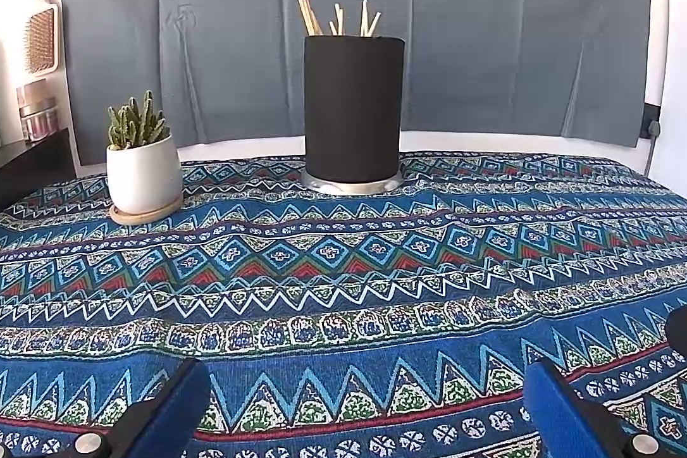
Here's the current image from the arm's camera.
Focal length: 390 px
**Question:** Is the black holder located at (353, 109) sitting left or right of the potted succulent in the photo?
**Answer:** Right

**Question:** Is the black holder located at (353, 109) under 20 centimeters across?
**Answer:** Yes

